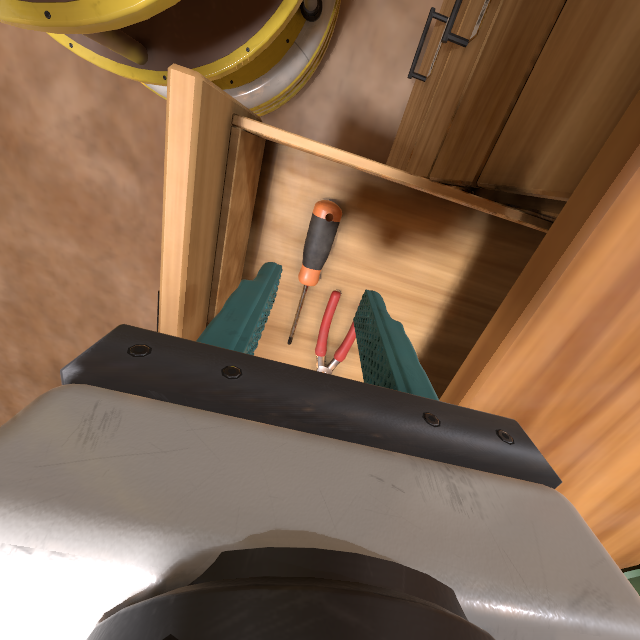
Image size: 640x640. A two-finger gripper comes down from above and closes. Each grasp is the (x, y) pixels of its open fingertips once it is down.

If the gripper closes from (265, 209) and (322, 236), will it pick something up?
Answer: No

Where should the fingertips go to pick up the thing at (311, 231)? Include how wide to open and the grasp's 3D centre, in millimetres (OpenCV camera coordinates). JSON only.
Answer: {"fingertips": [[287, 256], [340, 265]], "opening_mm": 67, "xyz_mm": [-7, -74, 366]}

